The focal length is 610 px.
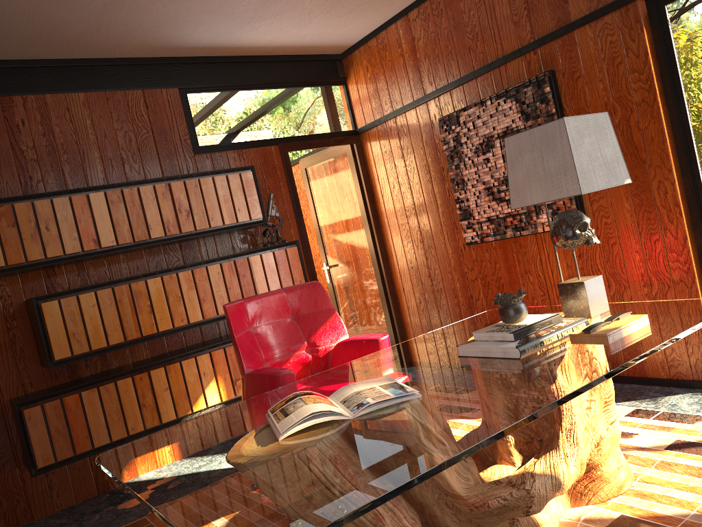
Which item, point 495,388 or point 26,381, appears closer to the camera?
point 495,388

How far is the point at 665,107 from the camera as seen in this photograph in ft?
9.70

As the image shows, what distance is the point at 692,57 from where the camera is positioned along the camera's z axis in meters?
2.84

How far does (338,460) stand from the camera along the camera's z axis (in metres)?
1.39

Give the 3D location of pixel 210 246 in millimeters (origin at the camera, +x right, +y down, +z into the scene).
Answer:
(-944, -113, 4094)

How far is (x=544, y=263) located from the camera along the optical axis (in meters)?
3.67

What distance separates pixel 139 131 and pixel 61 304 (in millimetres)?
1258

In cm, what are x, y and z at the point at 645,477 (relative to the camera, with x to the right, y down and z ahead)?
(110, 80, 228)

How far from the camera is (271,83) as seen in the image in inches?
176

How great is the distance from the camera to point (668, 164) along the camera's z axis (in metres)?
2.96

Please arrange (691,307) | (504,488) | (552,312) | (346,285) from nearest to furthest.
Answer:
(504,488), (691,307), (552,312), (346,285)

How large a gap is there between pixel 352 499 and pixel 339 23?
3.65 metres

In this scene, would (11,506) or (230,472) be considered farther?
(11,506)

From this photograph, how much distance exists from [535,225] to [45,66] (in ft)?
10.0

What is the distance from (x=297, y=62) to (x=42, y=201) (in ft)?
7.18

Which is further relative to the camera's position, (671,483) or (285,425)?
(671,483)

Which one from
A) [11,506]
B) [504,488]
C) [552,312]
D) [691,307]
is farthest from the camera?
[11,506]

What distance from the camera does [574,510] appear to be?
7.07ft

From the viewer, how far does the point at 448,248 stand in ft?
14.2

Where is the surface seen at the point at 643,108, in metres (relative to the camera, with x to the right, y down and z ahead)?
(1.44, -0.77, 3.00)

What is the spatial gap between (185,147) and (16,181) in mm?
1043

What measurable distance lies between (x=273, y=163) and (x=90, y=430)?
2157 millimetres

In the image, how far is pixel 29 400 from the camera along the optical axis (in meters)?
3.16
